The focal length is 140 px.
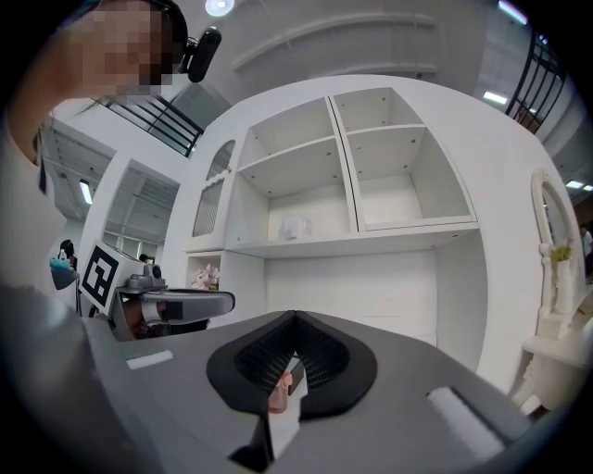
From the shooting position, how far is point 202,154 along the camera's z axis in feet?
4.931

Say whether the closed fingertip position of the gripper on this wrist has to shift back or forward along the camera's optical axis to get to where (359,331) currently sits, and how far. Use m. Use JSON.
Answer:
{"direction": "back", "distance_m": 0.041}

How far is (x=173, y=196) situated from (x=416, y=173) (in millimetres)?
3177

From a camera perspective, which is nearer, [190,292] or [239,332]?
[239,332]

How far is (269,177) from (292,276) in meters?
0.424

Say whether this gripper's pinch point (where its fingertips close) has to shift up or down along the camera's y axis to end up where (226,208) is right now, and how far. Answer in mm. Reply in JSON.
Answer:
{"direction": "up", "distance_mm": 157}

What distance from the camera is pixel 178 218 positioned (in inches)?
51.32

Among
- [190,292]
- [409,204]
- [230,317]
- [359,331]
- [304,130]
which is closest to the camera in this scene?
[359,331]

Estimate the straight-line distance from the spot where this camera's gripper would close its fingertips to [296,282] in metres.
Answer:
0.463

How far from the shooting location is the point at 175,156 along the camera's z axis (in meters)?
1.464

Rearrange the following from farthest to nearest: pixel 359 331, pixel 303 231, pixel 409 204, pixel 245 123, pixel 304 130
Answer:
pixel 245 123 > pixel 304 130 > pixel 409 204 > pixel 303 231 > pixel 359 331

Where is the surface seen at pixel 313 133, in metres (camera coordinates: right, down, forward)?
(0.087, -0.551, 0.637)

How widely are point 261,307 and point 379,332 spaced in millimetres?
595

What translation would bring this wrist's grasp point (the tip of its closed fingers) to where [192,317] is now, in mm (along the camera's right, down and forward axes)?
(-106, 32, 12)

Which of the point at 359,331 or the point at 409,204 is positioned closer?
the point at 359,331

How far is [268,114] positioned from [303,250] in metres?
1.394

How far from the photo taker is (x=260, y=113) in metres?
1.133

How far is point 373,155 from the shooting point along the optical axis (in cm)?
41.1

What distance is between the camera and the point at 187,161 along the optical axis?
5.407 feet

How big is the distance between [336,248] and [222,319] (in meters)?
0.421

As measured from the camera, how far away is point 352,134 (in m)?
0.347

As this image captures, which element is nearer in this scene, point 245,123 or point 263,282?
point 263,282

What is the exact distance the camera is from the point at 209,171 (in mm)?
611

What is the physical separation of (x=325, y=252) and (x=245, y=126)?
74.7cm

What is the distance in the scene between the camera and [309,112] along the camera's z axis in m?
0.523

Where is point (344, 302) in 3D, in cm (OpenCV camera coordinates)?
(16.9, 23.1, 46.3)

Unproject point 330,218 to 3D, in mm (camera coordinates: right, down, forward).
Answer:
(138, -79, 569)
